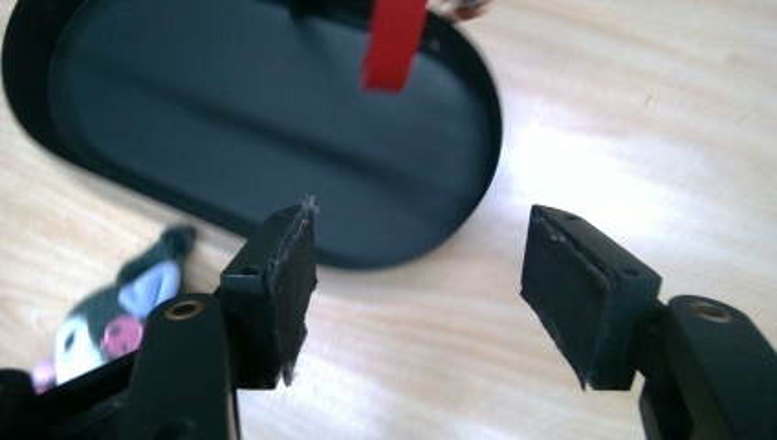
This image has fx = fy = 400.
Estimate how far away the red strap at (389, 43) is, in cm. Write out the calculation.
Physical size: about 1.7 cm
Edges: (371, 40), (416, 48)
Size in the image = sqrt((416 - 371)^2 + (48 - 40)^2) = 46 px
Distance = focal length * physical size / size in the image = 400 * 1.7 / 46 = 14.8 cm
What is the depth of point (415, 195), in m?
0.228
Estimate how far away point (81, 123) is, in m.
0.254
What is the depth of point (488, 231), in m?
0.223
